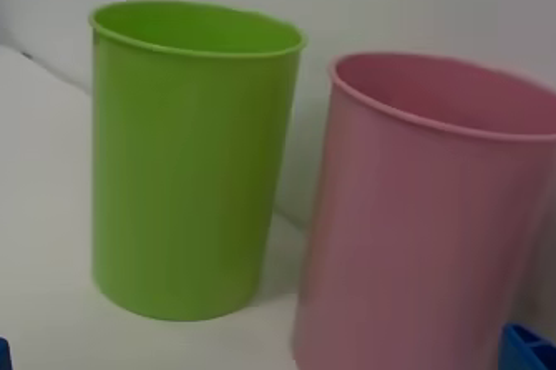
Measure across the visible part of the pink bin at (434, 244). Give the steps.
Real span ≈ 14.4 cm
Opposite edges: (310, 225), (530, 259)
Apparent span = √((530 - 310)² + (259 - 225)²) = 223 px
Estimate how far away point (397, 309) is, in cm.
41.1
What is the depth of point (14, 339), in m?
0.473
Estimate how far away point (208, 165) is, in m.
0.461
